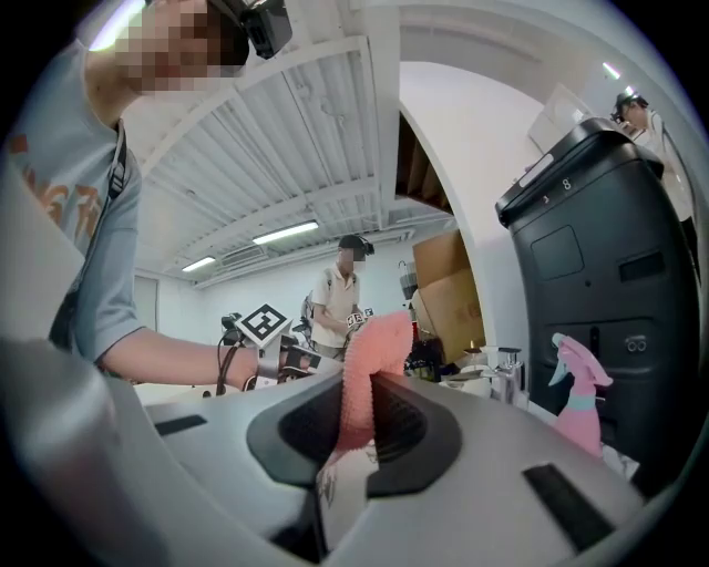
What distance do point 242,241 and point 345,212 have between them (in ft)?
7.596

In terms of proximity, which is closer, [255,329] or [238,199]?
[255,329]

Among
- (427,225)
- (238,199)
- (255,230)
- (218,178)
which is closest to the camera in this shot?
(218,178)

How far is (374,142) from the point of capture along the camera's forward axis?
4.674 feet

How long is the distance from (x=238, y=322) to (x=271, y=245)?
399.6 centimetres

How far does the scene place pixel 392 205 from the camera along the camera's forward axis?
2576mm

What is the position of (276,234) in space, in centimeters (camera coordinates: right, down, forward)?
(-136.2, -92.6, 258.6)

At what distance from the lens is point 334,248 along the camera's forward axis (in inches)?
141.39

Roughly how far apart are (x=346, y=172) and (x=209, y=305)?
497.7 cm

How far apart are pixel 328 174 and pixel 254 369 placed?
2.488m

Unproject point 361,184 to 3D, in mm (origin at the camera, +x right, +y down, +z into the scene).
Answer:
(63, -1529, 2208)

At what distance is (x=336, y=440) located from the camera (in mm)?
86

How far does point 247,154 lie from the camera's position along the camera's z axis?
55.67 inches

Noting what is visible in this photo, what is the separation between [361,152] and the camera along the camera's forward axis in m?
1.739

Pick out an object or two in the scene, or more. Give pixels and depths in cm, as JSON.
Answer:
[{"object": "pink cloth", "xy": [366, 372], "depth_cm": 9.5}]

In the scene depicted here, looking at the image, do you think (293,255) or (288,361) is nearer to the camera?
(288,361)

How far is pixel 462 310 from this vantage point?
83.9cm

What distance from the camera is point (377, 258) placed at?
3773mm
